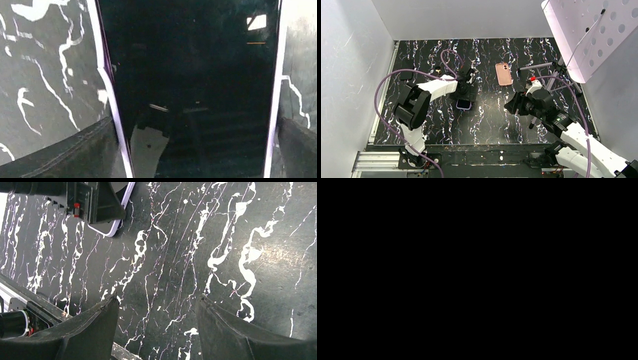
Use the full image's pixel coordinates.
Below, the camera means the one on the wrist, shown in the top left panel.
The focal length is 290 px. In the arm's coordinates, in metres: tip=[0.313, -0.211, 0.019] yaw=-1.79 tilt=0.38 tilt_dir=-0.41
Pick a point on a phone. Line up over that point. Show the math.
Phone: pixel (192, 49)
Going straight down, the gripper lands at: (198, 124)
Error right in the image ≈ -0.003 m
Error up in the image ≈ 0.043 m
Image right, in the arm's axes = (cos(yaw), sin(yaw)) = (cos(-1.79), sin(-1.79)) = (-0.217, -0.976)
Image up, in the arm's axes = (-sin(yaw), cos(yaw)) = (0.976, -0.217)
Move = error right × image right + error up × image up = -0.003 × (-0.217, -0.976) + 0.043 × (0.976, -0.217) = (0.043, -0.006) m
New position = tip + move = (0.313, -0.211) + (0.043, -0.006) = (0.356, -0.217) m
Distance to move = √(0.043² + (-0.006)²) = 0.043 m
Lined up to begin with (within 0.02 m)? 0.043 ≥ 0.02, so no
